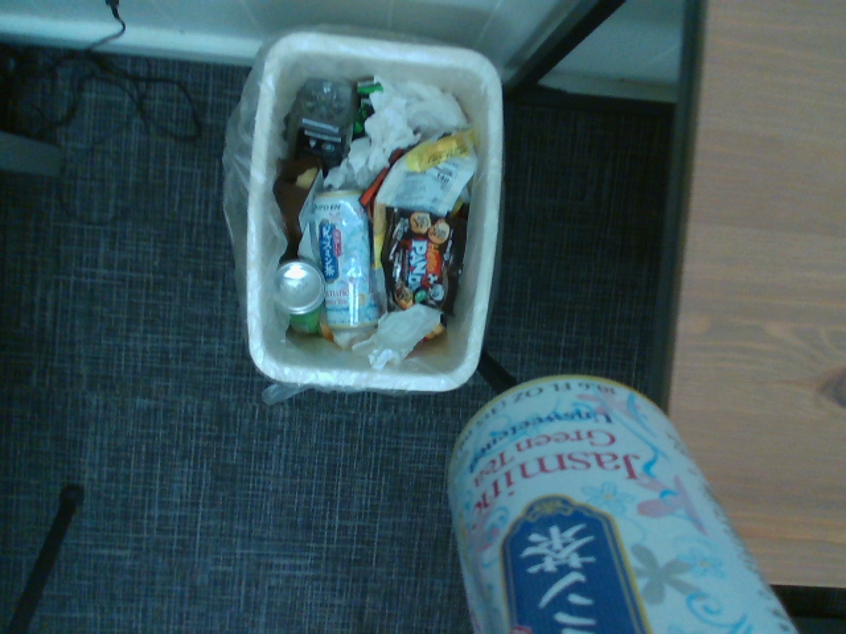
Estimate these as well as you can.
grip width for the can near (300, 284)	4.0cm
